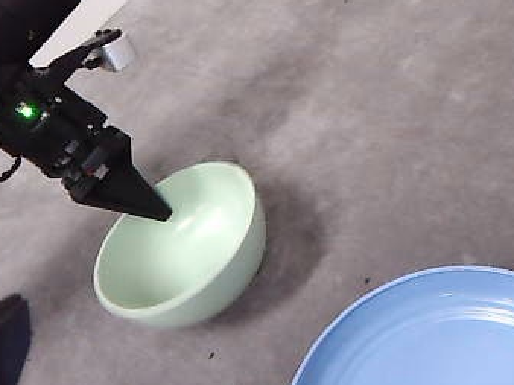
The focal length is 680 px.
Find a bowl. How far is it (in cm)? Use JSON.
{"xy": [172, 273], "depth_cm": 53.3}
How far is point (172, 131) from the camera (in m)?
0.675
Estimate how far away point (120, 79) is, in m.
0.781
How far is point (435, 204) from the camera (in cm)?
48.0
